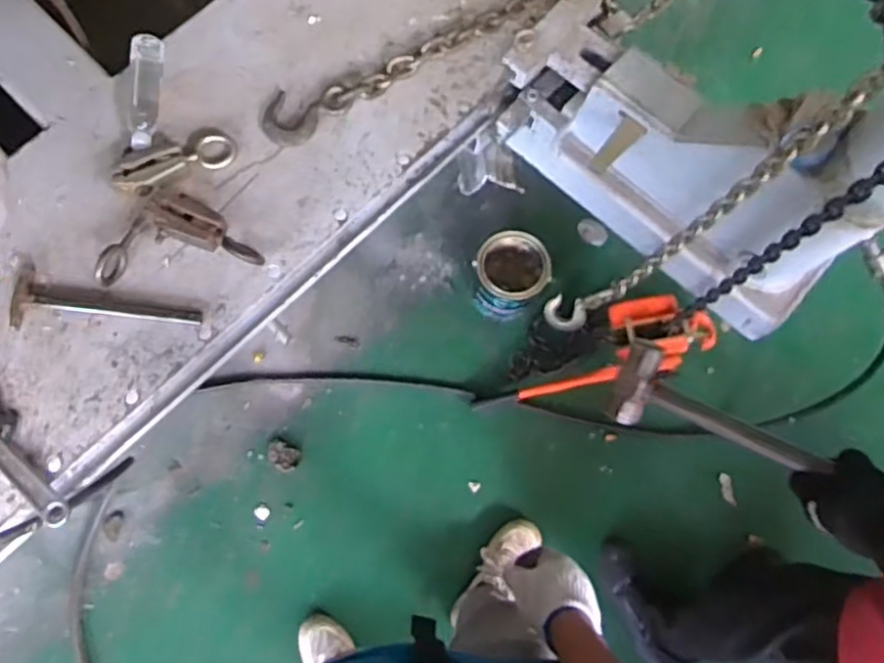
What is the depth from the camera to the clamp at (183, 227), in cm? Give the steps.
Edge pixels: (95, 277), (263, 256)
Physical size parallel to the image plane ≈ 27.7 cm
Size in pixels = √((263 − 95)² + (277 − 256)²) = 169 px
Focal length ≈ 670 px
Distance from the camera = focal length × physical size / size in pixels = 670 × 27.7 / 169 = 109.8 cm
